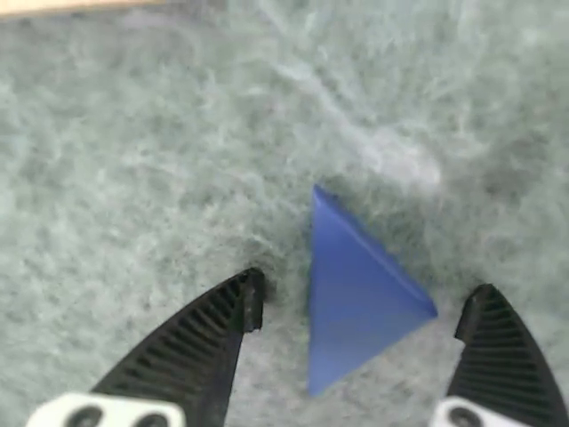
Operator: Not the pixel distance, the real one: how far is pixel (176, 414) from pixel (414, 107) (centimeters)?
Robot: It comes to 8.2 cm.
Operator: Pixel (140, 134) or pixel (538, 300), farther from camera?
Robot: Pixel (538, 300), I'd say.
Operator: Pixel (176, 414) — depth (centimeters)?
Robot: It's roughly 7.2 cm from the lens.
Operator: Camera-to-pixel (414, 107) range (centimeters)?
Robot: Close to 9.5 cm.
